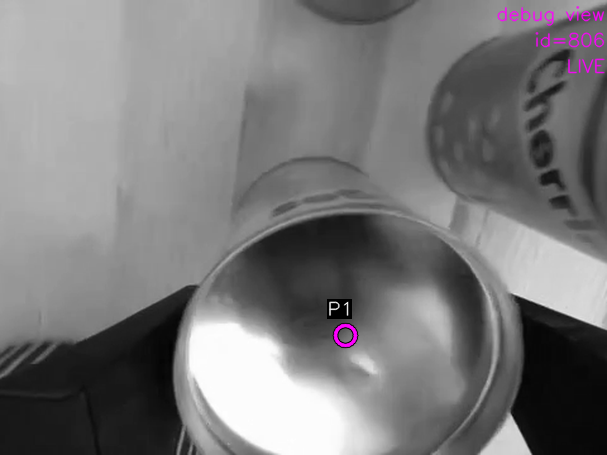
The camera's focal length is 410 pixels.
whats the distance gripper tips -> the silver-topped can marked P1 approximately 0.023 metres
